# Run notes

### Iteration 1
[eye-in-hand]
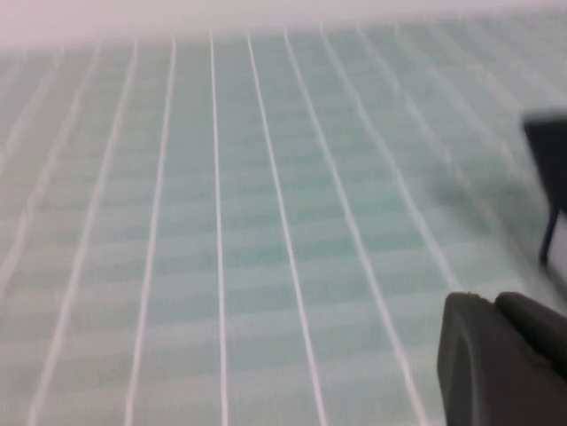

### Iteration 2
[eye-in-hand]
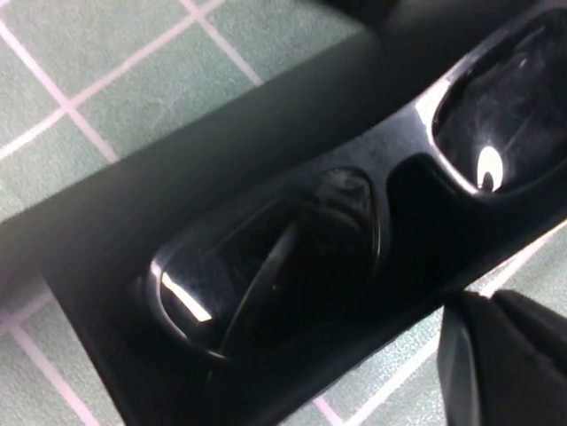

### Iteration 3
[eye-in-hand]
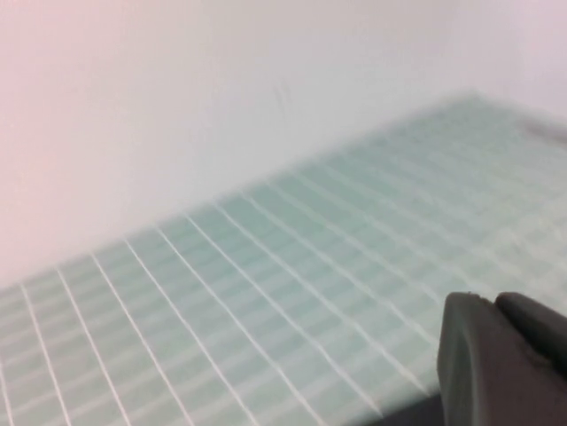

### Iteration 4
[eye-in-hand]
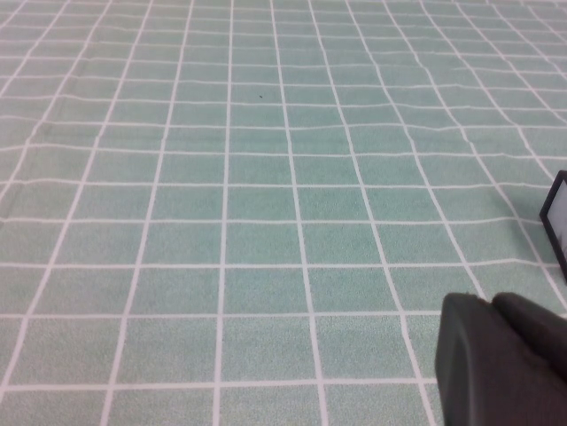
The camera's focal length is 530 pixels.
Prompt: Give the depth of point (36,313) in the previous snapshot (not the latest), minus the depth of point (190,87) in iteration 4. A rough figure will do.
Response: 20 cm.

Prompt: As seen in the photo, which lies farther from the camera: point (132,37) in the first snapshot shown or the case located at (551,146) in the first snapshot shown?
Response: Point (132,37) in the first snapshot shown.

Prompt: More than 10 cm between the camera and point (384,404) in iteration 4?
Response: Yes.

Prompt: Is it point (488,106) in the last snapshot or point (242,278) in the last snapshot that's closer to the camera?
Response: Point (242,278) in the last snapshot.

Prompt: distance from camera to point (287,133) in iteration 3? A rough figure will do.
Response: 81 cm.

